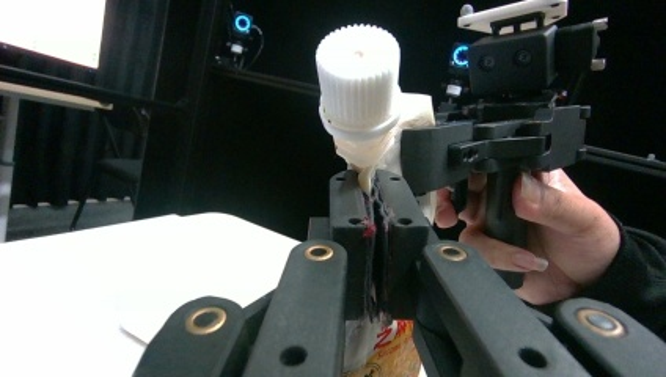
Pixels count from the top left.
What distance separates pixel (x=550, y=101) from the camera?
18.1 cm

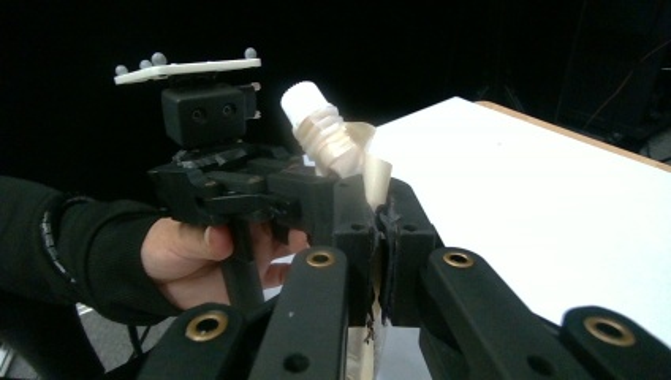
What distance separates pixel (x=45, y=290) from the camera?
26.3 cm

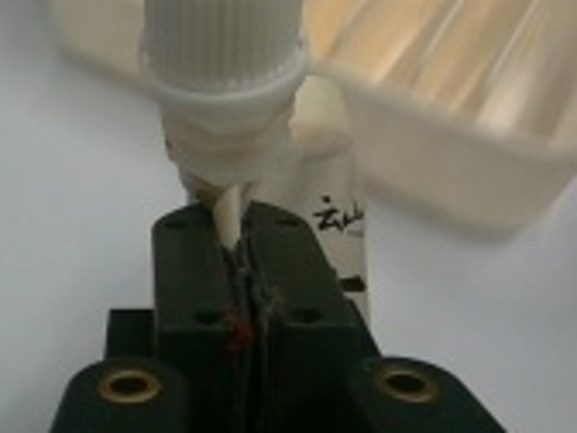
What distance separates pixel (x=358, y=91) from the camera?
25.8 cm

